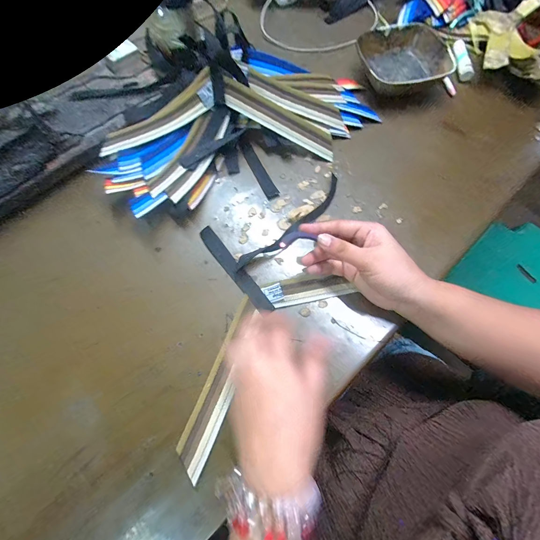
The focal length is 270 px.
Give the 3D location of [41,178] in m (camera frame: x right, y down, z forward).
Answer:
(-0.307, -0.123, 0.368)

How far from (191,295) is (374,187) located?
28.1 cm

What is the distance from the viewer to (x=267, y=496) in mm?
182

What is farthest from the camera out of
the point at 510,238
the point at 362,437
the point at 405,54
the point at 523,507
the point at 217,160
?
the point at 510,238

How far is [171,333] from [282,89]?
14.12 inches

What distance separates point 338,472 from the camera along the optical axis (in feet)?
0.996

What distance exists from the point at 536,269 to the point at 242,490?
0.785 meters

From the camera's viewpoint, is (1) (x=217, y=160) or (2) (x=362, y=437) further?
(1) (x=217, y=160)

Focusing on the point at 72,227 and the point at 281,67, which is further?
the point at 281,67

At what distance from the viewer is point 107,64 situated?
43.9cm

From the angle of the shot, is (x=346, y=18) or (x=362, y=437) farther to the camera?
(x=346, y=18)

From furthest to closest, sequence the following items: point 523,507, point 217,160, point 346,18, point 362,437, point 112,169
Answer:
point 346,18, point 217,160, point 112,169, point 362,437, point 523,507

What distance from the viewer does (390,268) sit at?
264 mm

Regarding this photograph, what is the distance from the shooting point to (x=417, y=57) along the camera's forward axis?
1.437 feet

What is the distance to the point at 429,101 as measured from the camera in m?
0.427

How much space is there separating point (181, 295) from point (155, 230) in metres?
0.099

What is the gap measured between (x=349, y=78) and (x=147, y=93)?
322 mm

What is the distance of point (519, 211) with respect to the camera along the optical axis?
44.25 inches

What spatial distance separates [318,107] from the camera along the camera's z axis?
39.4 centimetres

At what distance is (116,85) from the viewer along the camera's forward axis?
1.398ft

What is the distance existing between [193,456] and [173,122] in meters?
0.405

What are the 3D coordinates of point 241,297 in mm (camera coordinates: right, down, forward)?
(-33, 33, 319)

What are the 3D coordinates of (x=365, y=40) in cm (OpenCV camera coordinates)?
(15.1, -36.3, 43.3)
